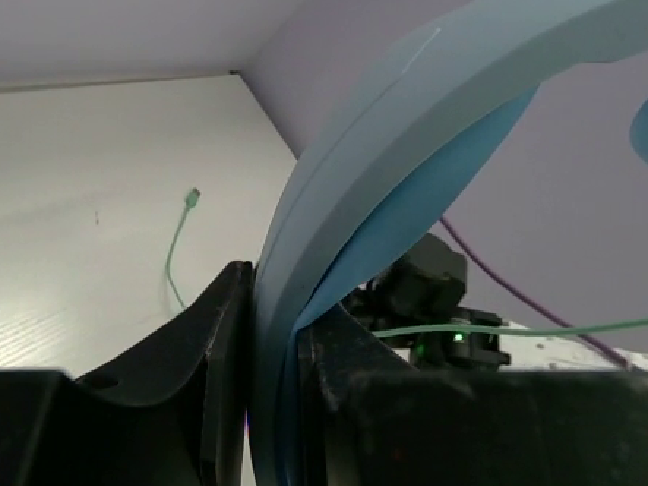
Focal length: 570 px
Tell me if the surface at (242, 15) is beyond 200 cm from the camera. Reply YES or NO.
NO

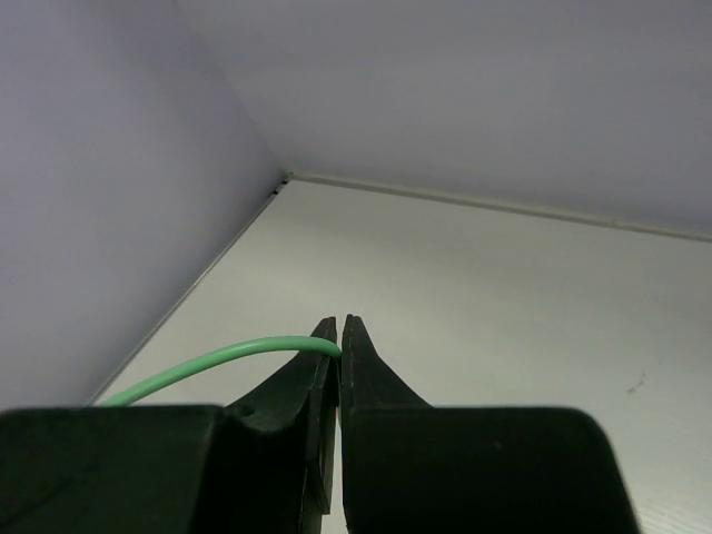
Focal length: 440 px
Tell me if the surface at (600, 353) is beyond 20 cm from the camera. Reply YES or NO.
YES

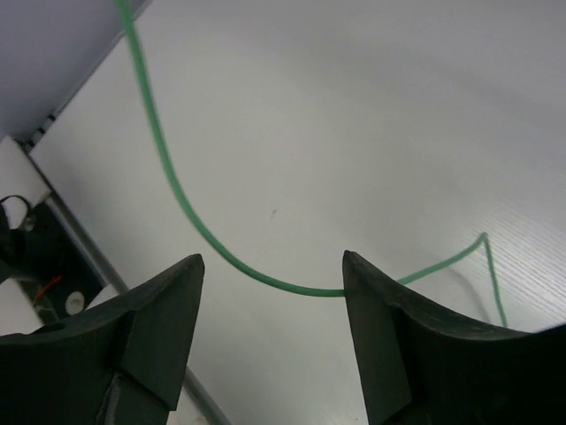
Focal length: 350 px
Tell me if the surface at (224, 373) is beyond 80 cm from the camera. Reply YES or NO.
NO

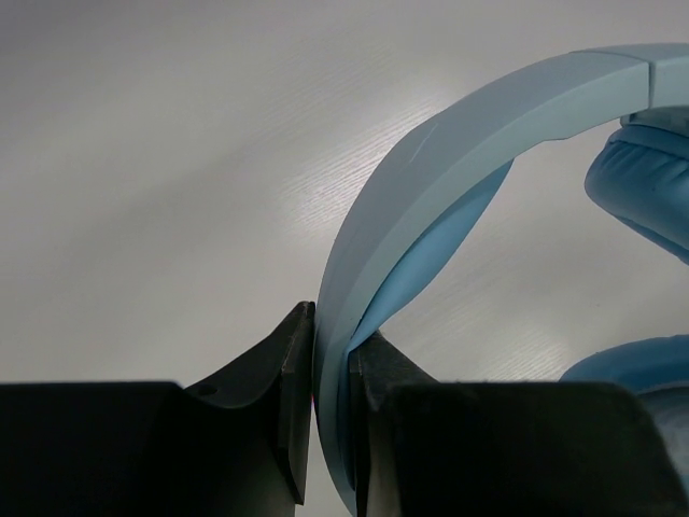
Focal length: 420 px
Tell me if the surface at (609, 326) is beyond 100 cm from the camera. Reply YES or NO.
NO

